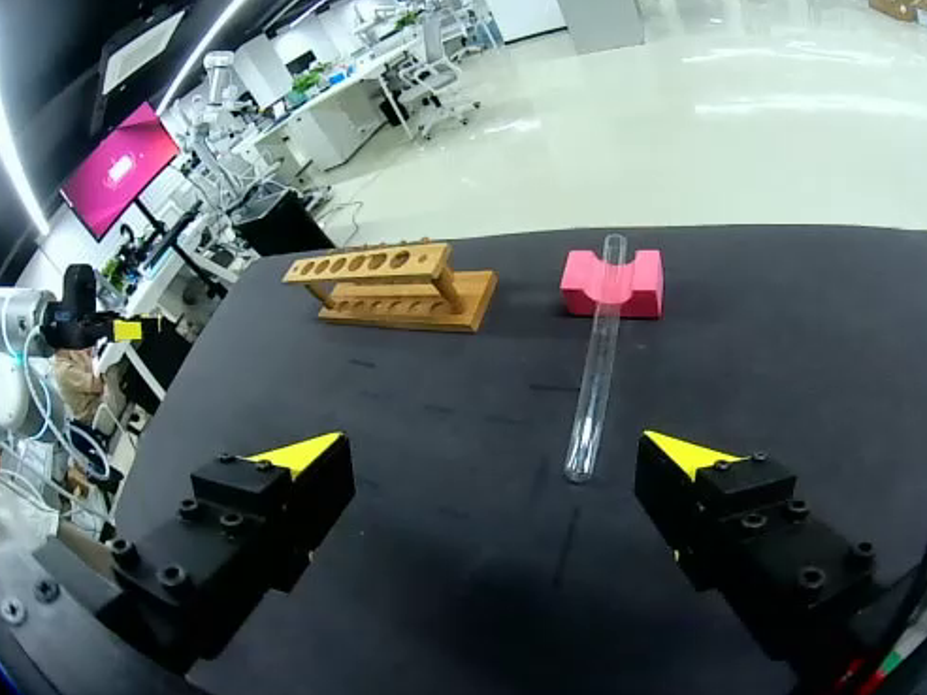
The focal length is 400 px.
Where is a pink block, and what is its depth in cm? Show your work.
Location: (635, 289)
Edges: (562, 284), (662, 284)
Apparent size = 662 - 562 = 100 px
Actual size ≈ 8.0 cm
Depth = focal length · actual size / apparent size = 400 · 8.0 / 100 = 32.0 cm
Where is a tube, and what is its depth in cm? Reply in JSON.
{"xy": [598, 364], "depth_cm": 30.0}
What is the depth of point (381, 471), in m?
0.307
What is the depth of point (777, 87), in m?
1.853
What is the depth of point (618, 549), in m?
0.208
